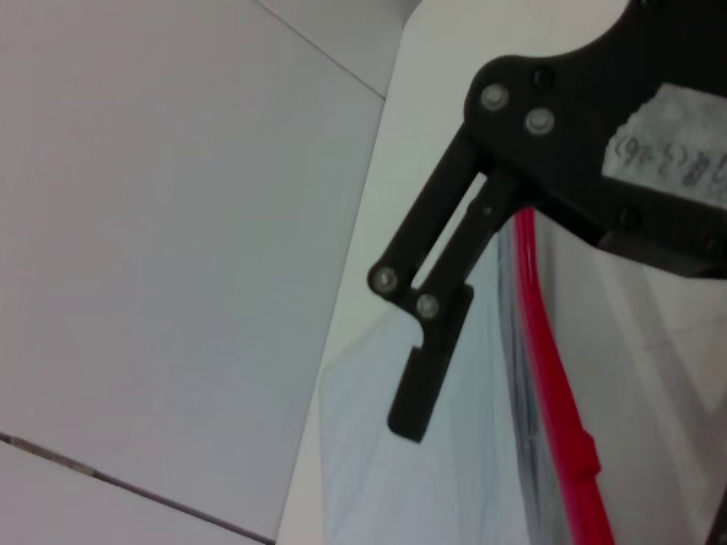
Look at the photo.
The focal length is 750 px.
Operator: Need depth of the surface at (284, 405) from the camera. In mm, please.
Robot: ~459 millimeters.
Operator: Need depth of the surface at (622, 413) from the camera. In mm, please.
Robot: ~250 millimeters.
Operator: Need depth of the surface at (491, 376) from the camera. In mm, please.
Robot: ~320 millimeters.
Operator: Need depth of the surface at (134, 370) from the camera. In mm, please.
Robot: ~414 millimeters.
